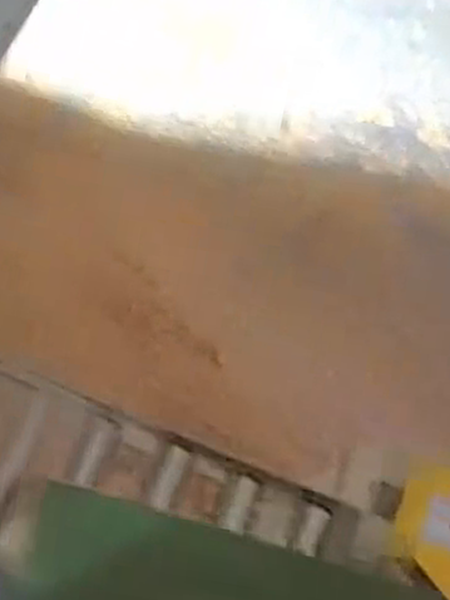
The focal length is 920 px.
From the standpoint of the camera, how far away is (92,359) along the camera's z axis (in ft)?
4.419

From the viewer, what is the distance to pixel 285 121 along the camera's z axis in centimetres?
159.0

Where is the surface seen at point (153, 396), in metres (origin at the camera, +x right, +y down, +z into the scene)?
(-0.105, 0.138, 1.344)

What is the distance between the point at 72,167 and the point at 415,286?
55.3 centimetres

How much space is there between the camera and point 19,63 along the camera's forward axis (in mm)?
1599

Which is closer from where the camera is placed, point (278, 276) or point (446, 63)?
point (278, 276)

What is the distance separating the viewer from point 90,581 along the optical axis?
569mm

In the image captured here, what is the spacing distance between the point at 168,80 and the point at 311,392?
25.79 inches

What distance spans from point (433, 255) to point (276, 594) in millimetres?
945

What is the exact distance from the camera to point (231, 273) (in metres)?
1.376

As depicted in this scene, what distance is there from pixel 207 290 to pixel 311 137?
1.121ft

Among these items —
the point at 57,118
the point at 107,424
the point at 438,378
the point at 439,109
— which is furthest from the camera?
the point at 439,109

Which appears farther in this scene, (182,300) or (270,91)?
(270,91)

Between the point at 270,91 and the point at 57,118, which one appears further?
the point at 270,91

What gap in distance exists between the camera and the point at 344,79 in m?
1.613

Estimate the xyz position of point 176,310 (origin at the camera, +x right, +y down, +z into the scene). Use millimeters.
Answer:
(-73, 15, 1355)

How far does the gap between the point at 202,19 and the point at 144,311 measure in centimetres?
62.4

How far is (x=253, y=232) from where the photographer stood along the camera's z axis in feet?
4.596

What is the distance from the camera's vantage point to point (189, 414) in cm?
135.4

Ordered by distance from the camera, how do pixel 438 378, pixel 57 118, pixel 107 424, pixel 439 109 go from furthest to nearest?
1. pixel 439 109
2. pixel 438 378
3. pixel 57 118
4. pixel 107 424

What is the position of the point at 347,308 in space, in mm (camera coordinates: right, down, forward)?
(183, 11, 1426)

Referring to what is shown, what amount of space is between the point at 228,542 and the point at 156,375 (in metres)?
0.763

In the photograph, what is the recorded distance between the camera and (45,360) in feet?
4.457
